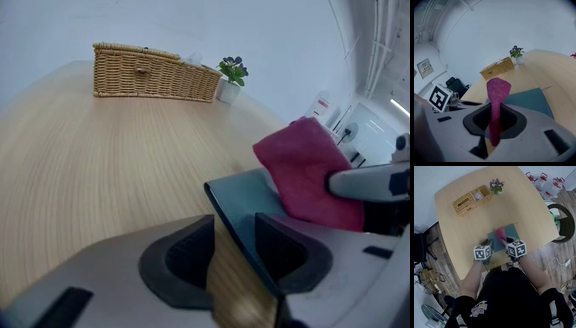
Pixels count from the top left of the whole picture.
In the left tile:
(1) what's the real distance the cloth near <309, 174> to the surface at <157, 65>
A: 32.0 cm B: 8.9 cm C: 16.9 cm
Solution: A: 32.0 cm
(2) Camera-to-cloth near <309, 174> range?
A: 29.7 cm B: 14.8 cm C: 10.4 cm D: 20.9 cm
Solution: C: 10.4 cm
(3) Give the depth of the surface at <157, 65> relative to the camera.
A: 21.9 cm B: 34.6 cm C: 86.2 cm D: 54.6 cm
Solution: A: 21.9 cm
